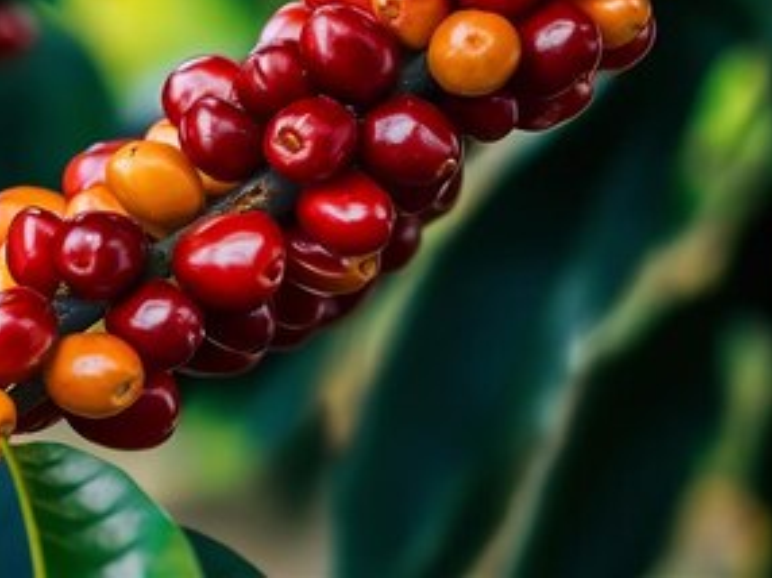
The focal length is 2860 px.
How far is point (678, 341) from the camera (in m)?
0.76
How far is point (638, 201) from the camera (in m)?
0.70
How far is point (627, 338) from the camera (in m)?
0.76
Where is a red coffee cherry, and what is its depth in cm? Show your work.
Position in the image: (230, 260)
Endpoints: (174, 276), (282, 244)
Apparent size = √((282 − 174)² + (276 − 244)²) = 113 px
Real size ≈ 1.5 cm
Distance from the camera = focal length × real size ÷ apparent size = 2860 × 1.5 ÷ 113 = 38.0 cm
